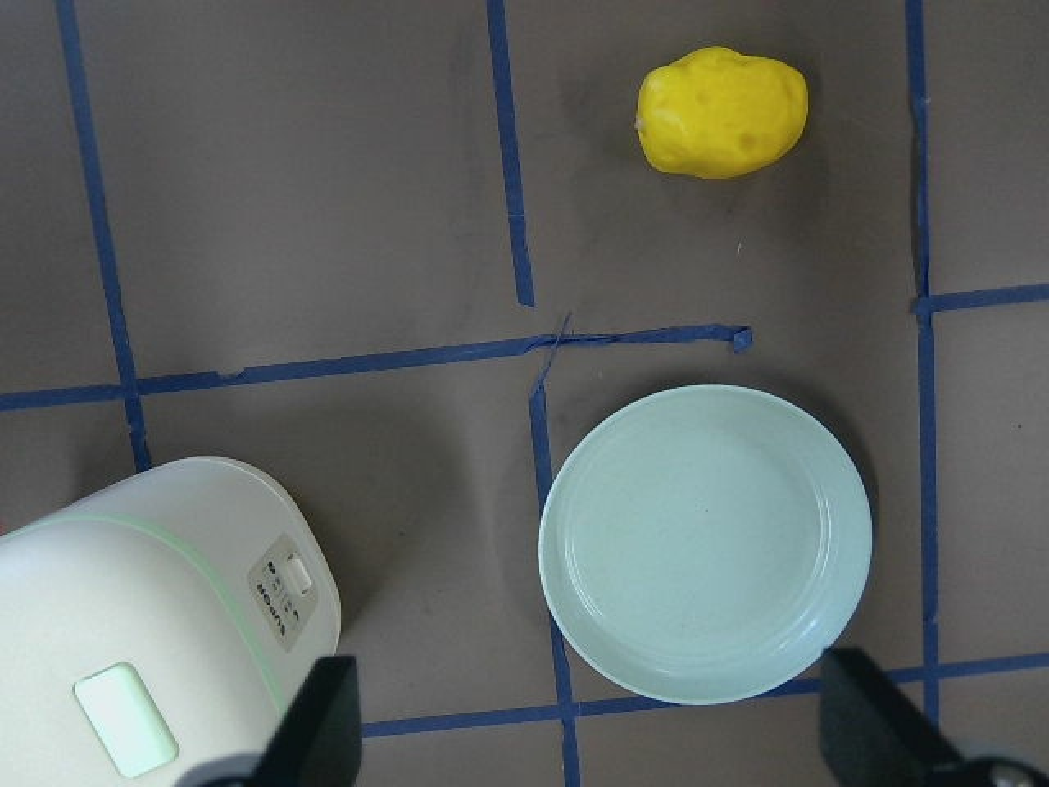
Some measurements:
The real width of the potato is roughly 0.09 meters.
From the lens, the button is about 0.40 meters away.
